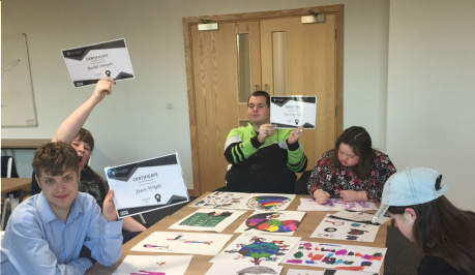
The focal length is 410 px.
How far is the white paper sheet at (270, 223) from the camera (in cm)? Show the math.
Edges: (234, 231), (305, 212)
Real size: about 34.8 cm
Size in pixels = sqrt((305 - 234)^2 + (231 - 212)^2) = 73 px
Distance = focal length * real size / size in pixels = 410 * 34.8 / 73 = 195.5 cm
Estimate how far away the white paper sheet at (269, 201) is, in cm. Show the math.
Edges: (240, 202), (291, 202)
Real size: about 28.9 cm
Size in pixels = 291 - 240 = 51 px
Distance = focal length * real size / size in pixels = 410 * 28.9 / 51 = 232.3 cm
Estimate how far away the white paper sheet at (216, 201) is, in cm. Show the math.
Edges: (190, 206), (249, 193)
Real size: about 35.3 cm
Size in pixels = sqrt((249 - 190)^2 + (206 - 193)^2) = 60 px
Distance = focal length * real size / size in pixels = 410 * 35.3 / 60 = 241.2 cm
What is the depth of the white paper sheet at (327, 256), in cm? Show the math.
Edges: (289, 252), (383, 260)
Real size: about 35.4 cm
Size in pixels = sqrt((383 - 289)^2 + (260 - 252)^2) = 94 px
Distance = focal length * real size / size in pixels = 410 * 35.4 / 94 = 154.4 cm
